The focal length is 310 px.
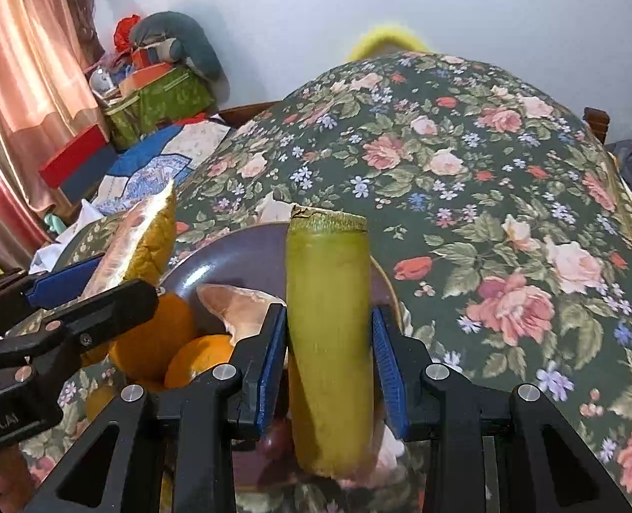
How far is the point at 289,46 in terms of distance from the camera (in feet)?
3.918

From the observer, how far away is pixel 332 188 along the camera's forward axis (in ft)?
0.981

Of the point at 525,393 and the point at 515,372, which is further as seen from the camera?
the point at 515,372

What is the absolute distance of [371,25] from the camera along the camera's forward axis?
99.7cm

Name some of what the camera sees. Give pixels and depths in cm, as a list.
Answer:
- green stalk (328, 332): 10.6 cm

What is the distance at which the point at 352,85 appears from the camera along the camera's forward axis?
1.374ft

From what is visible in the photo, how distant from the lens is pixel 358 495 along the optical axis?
0.120 m

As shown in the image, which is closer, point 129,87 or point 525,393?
point 525,393

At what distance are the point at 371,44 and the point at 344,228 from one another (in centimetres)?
131.5

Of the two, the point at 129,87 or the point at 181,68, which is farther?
the point at 181,68

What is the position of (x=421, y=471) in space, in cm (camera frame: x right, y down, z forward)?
(5.1, 10.9, 12.2)

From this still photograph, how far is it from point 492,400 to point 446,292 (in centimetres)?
12.9

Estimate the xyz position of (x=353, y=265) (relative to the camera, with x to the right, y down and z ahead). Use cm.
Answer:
(1.3, 0.3, 11.0)

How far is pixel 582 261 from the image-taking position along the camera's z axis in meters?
0.177

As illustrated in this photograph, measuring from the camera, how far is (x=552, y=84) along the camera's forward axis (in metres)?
0.850

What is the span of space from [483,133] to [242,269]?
11.94 inches

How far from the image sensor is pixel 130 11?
3.843ft

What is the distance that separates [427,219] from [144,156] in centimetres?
92.7
